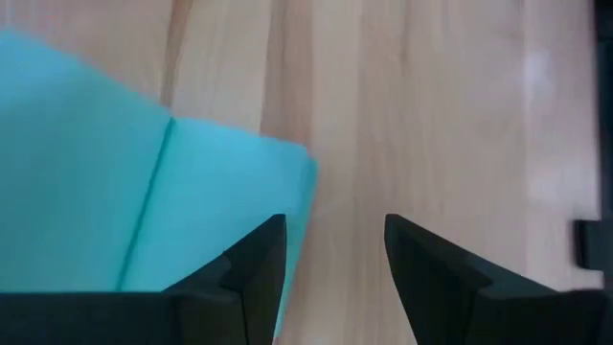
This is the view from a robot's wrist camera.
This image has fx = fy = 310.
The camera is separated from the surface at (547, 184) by 6.2 inches.
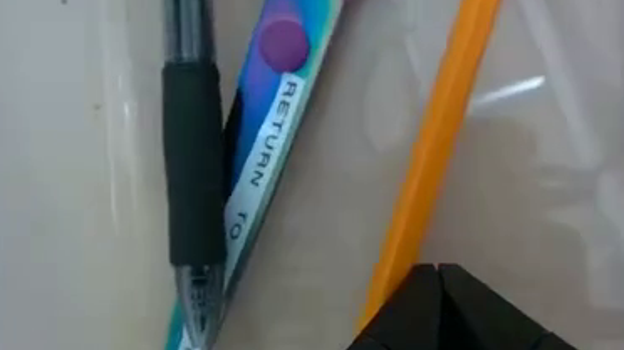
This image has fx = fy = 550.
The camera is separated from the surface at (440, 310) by 3.3 inches.
